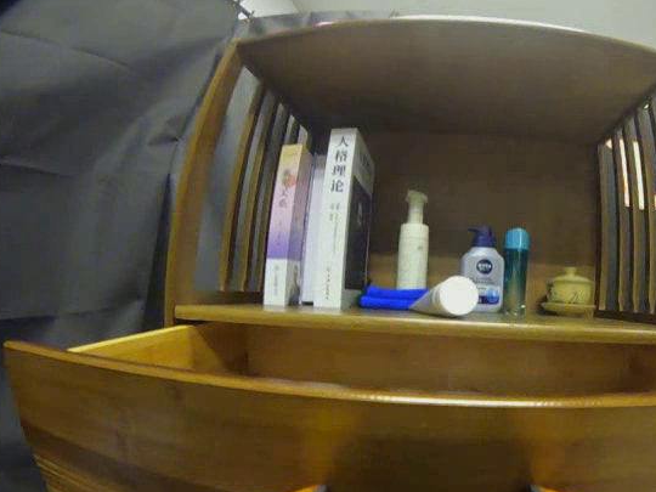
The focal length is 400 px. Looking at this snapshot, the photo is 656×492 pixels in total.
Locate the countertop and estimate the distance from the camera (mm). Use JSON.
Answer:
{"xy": [623, 329], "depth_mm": 262}

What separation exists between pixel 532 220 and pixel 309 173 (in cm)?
37.7

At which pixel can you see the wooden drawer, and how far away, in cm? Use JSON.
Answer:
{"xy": [429, 453], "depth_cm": 11.8}

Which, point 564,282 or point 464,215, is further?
point 464,215

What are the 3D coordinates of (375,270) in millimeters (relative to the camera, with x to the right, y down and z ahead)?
(80, 46, 665)

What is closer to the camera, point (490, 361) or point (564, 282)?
point (490, 361)

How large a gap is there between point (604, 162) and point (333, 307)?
21.27 inches

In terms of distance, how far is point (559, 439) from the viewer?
0.107m

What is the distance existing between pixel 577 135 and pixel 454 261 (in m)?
0.348

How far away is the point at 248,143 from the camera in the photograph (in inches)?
20.34

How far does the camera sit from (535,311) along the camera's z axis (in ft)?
1.883

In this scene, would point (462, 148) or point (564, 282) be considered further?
point (462, 148)

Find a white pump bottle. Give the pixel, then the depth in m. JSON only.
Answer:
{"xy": [413, 242], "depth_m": 0.559}

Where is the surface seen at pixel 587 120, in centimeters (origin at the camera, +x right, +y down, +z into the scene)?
(39.0, -26.5, 52.6)

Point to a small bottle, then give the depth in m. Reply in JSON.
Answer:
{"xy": [484, 269], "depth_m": 0.518}

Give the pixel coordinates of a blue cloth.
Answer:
(386,303)

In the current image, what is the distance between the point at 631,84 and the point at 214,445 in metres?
0.616

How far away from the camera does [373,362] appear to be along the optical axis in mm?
392

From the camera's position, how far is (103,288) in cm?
81.5

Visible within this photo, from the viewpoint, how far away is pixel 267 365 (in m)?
0.428

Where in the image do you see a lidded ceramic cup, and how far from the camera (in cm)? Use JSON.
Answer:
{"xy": [569, 292], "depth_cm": 48.5}

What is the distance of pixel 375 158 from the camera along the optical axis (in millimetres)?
714

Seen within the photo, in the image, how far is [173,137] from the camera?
1033 millimetres
